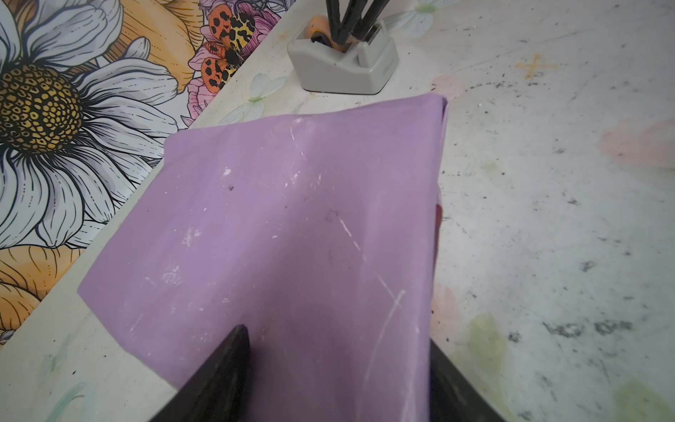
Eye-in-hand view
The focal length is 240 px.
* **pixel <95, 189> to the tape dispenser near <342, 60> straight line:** 41.6 cm.
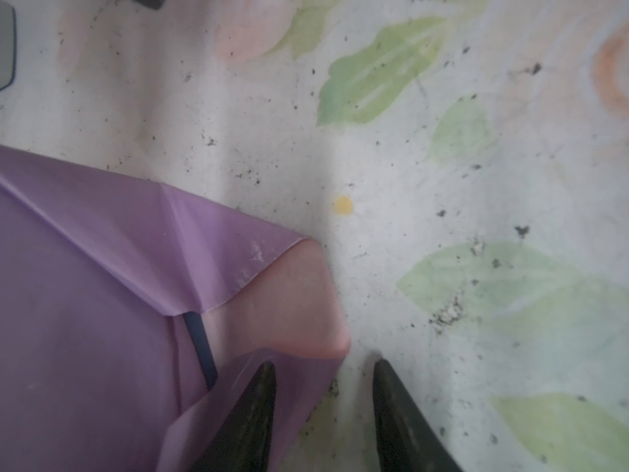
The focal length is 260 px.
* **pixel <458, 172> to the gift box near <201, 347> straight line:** 12.4 cm.
